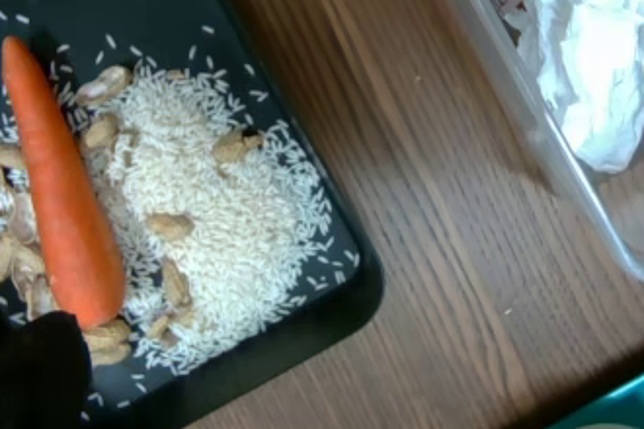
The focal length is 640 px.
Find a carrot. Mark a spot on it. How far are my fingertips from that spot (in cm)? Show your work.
Where the fingertips would meet: at (384, 348), depth ≈ 9.5 cm
Carrot: at (82, 258), depth ≈ 28.0 cm
Ahead = object depth − fingertip depth = 28.0 − 9.5 = 18.5 cm
Right of the fingertips ≈ -13.6 cm
Down from the fingertips ≈ 2.6 cm
Total distance = √(ahead² + right² + down²) = √(18.5² + (-13.6)² + 2.6²) = 23.1 cm
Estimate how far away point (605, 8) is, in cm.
25.9
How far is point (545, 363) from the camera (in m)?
0.328
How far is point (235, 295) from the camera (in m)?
0.306
